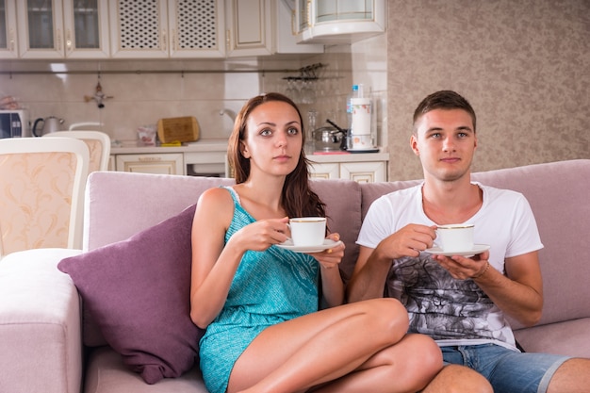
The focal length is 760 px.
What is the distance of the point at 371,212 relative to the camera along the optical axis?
2.08 meters

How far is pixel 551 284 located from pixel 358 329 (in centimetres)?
85

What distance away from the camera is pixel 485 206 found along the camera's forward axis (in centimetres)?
201

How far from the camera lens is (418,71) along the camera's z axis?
429cm

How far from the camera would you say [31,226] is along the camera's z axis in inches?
126

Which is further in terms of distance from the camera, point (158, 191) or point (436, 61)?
point (436, 61)

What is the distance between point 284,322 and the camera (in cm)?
179

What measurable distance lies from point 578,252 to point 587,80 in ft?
8.46

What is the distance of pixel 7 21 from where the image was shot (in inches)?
212

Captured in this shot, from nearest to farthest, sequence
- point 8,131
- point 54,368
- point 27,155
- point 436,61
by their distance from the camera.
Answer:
point 54,368, point 27,155, point 436,61, point 8,131

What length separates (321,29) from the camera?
14.8ft

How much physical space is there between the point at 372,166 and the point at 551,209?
206cm

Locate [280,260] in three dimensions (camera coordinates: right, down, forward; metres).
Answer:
(-0.04, 0.16, 1.91)

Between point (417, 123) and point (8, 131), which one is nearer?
point (417, 123)

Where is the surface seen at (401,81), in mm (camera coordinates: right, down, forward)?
(601, -646, 4273)

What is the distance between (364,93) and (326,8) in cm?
56

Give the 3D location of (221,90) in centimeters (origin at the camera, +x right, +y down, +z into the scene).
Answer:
(-58, -85, 608)

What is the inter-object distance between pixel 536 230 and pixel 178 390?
3.28 ft

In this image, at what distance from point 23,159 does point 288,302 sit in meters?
1.74

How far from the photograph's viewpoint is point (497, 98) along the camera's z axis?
4402 mm

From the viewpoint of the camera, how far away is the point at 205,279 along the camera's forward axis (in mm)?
1770

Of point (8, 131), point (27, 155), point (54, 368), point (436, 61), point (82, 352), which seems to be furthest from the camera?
point (8, 131)

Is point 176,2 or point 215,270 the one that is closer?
point 215,270
